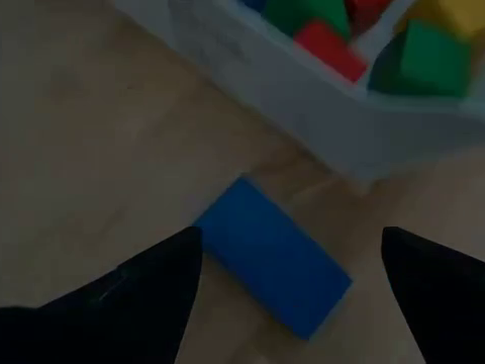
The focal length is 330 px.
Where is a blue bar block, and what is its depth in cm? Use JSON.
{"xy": [271, 256], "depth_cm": 12.8}
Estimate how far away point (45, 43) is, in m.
0.15
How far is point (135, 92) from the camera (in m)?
0.15
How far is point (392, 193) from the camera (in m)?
0.16
